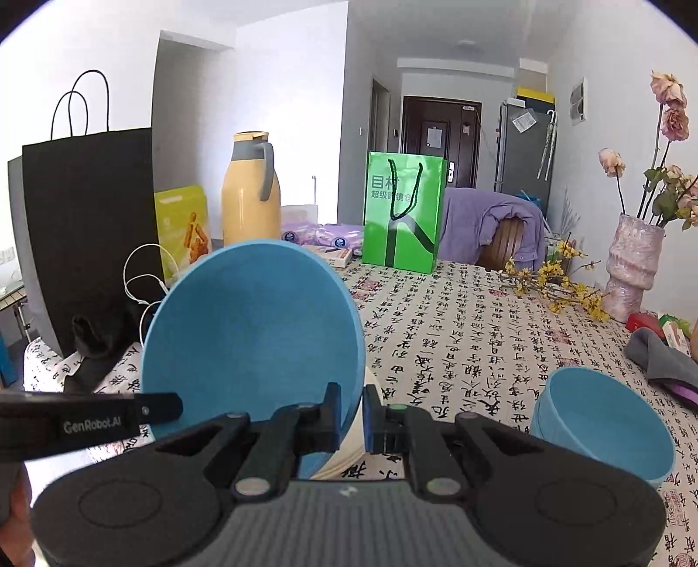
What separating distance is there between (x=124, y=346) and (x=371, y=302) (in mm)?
423

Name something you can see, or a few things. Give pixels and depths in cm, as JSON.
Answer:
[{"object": "calligraphy tablecloth", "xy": [471, 331], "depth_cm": 49.9}, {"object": "smaller blue bowl", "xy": [606, 418], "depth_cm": 24.2}]

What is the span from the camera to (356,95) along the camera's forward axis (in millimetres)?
2754

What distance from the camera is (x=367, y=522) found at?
0.152 feet

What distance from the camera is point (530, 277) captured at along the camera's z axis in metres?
0.665

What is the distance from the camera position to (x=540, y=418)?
0.703 feet

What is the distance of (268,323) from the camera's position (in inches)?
7.63

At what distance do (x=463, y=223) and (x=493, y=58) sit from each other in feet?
11.967

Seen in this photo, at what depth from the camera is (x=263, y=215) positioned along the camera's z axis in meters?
0.670

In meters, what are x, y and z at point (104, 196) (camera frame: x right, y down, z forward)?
(-0.386, -0.186, 0.377)

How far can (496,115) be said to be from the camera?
3.757 m

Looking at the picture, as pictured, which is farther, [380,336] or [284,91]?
[284,91]

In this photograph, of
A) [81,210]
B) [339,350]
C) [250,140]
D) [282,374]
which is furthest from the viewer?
[250,140]

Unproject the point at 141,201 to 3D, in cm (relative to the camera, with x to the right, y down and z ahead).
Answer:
(-36.0, -19.7, 44.9)

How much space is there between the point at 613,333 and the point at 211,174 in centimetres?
391.6

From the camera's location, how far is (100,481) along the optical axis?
4.5 cm

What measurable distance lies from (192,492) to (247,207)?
687 mm
